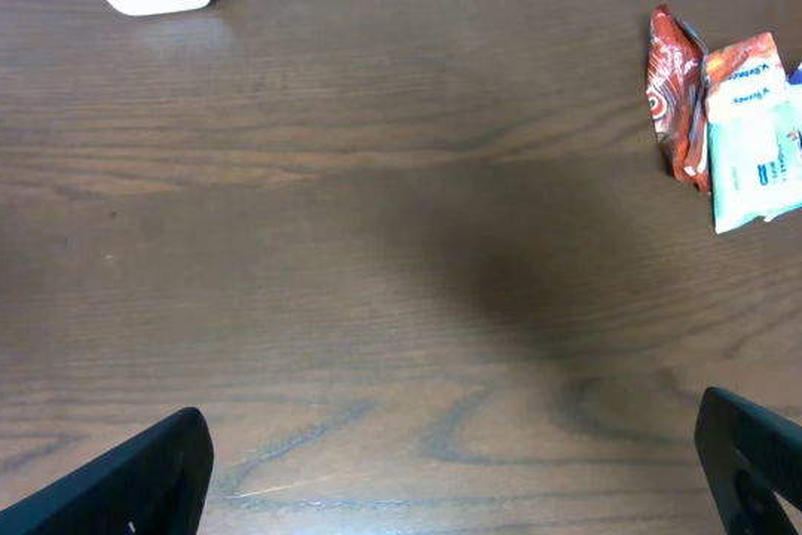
### How far forward is the red packet at pixel x=677, y=49, measured from the fingertips along where the gripper points? No need to be exact. Tell me briefly.
Something like 378 mm.

### Should the arm shift up or down, in the image from its camera, to be aimed at the red packet at pixel x=677, y=49? Tell me briefly.
Up from the camera's view.

### Should the hand be moved left or right to match up with the red packet at pixel x=677, y=49? Tell me briefly.
I'm going with right.

